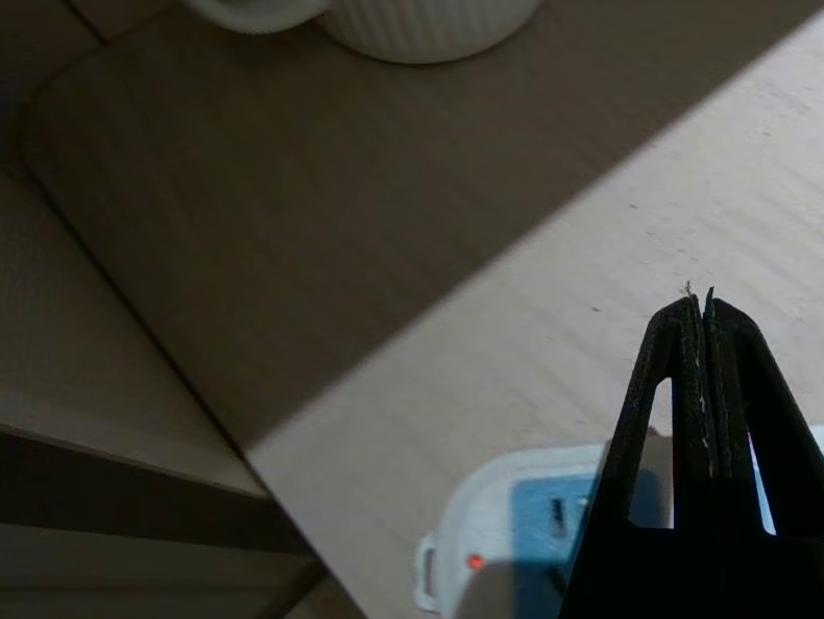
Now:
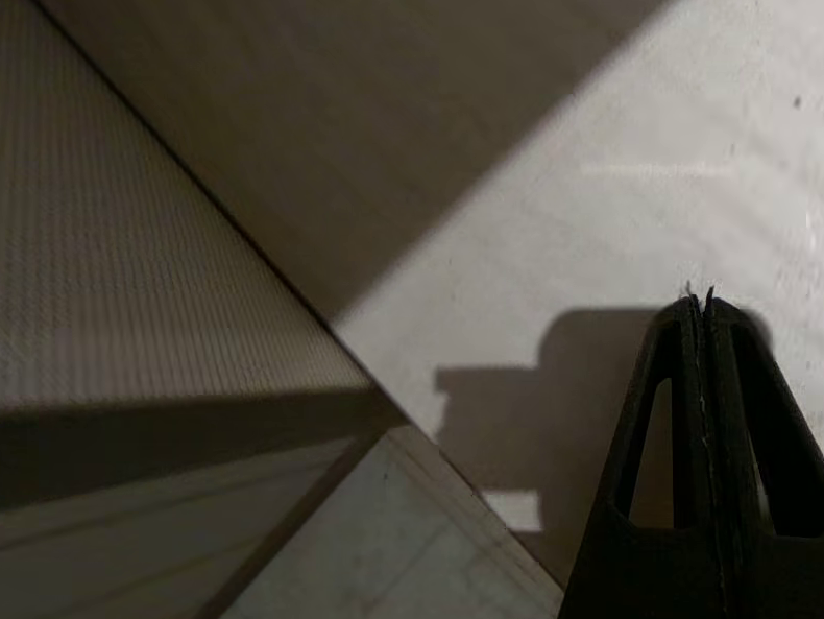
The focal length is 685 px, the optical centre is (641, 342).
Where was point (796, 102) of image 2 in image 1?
[606, 307]
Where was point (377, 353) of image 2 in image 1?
[278, 473]
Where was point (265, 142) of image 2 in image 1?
[218, 315]
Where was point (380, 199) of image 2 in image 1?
[299, 359]
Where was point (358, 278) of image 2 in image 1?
[272, 416]
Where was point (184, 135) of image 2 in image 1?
[154, 306]
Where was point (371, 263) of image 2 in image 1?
[285, 405]
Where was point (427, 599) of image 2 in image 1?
out of view
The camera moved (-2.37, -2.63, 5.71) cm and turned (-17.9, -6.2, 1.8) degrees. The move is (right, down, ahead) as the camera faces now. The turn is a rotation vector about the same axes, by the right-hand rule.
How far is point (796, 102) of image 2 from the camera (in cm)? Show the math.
Same point in image 1: (606, 307)
Lens distortion: small
Without the rotation = (606, 307) rotated by (17.9, 6.2, -1.8) degrees = (676, 81)
Parallax in x = 676 - 796 = -120 px
Pixels from centre = 676 - 641 = 35 px
Depth = (focal length × move right - pixels from centre × move ahead) / parallax = (685 × (-2.37) - 35 × 5.71) / (-120) = (-1623.45 - 199.85) / (-120) = -1823.3 / (-120) = 15.2 cm
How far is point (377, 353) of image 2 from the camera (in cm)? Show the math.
Same point in image 1: (278, 473)
Lens distortion: small
Without the rotation = (278, 473) rotated by (17.9, 6.2, -1.8) degrees = (373, 265)
Parallax in y = 265 - 353 = -88 px
Pixels from centre = 265 - 342 = -77 px
Depth = (focal length × move down - pixels from centre × move ahead) / parallax = (685 × (-2.63) - (-77) × 5.71) / (-88) = (-1801.55 - (-439.67)) / (-88) = -1361.88 / (-88) = 15.5 cm
